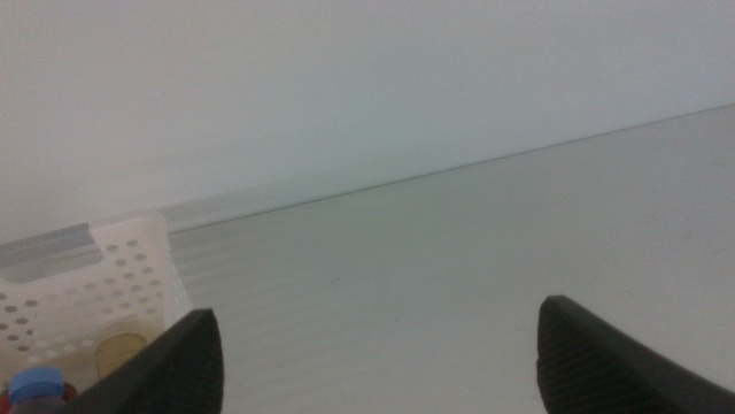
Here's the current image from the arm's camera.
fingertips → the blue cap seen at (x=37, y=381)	407 mm
